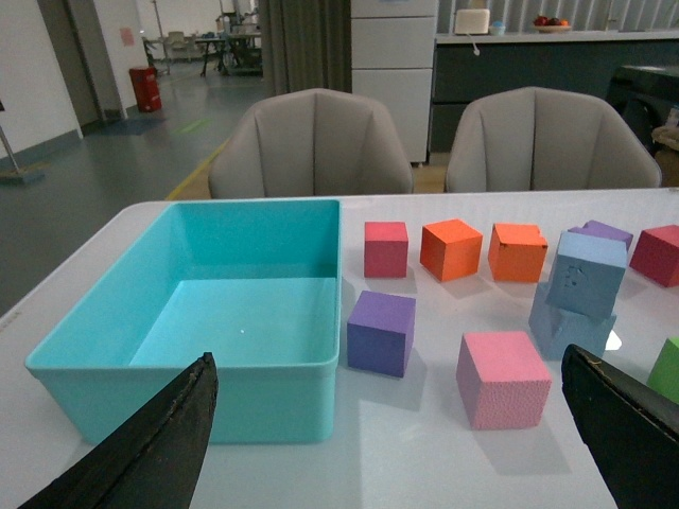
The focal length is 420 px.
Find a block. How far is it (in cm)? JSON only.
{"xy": [503, 375], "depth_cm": 34.9}
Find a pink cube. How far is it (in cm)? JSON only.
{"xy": [385, 253], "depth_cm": 57.6}
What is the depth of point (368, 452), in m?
0.361
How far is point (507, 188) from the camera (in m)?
1.065
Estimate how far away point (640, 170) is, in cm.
95.0
